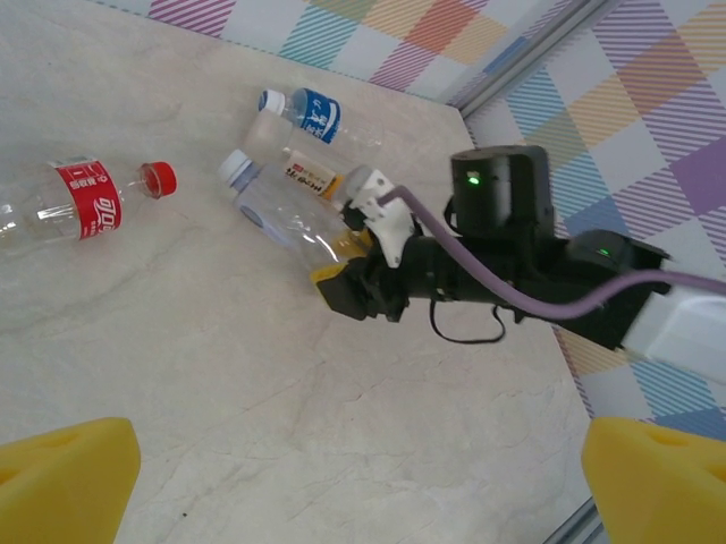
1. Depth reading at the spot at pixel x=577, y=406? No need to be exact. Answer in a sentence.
The distance from the camera to the spot at pixel x=577, y=406 is 71 centimeters.
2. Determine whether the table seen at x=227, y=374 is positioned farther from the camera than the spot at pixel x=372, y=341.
nope
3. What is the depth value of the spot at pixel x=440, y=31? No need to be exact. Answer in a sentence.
The distance from the camera to the spot at pixel x=440, y=31 is 69 centimeters.
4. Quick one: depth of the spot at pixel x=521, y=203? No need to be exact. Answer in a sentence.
The spot at pixel x=521, y=203 appears at a camera distance of 32 centimeters.
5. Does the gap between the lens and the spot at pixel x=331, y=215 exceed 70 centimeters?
nope
